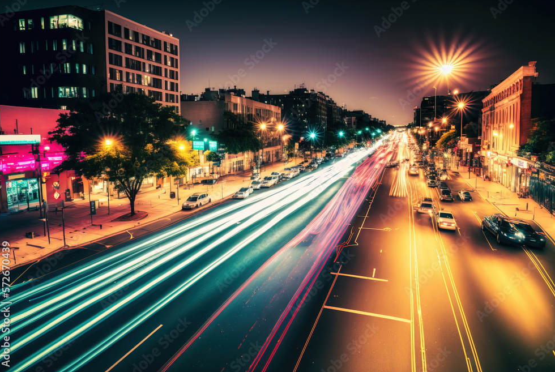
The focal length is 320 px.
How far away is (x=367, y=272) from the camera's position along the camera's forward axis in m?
15.9

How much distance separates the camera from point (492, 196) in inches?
1422

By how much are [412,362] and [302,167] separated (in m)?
58.4

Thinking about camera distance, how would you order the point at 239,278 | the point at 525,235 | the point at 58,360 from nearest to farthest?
the point at 58,360, the point at 239,278, the point at 525,235

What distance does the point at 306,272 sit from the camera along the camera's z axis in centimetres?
1581

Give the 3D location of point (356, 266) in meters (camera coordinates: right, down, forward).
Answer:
(4.15, 4.23, 16.61)

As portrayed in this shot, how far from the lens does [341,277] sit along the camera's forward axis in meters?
15.2

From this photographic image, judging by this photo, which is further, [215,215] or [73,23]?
[73,23]

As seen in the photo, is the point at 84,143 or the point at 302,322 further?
the point at 84,143

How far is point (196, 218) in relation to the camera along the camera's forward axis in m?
27.4

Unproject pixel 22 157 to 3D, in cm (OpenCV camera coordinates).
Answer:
(-2334, -259, 2877)

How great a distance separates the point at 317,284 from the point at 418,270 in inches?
219

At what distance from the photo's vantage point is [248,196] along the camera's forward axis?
37988 mm

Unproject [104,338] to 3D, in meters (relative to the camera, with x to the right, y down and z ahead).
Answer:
(-5.82, 5.15, 10.60)

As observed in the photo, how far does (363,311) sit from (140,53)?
64.0 metres

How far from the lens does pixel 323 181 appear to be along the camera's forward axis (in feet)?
163

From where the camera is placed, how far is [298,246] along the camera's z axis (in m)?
19.6

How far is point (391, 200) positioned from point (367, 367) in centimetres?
2719

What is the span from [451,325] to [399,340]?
232 centimetres

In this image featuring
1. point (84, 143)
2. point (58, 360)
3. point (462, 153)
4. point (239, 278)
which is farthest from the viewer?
point (462, 153)

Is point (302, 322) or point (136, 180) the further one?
point (136, 180)

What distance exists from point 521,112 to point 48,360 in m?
44.4

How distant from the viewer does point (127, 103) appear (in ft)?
91.6
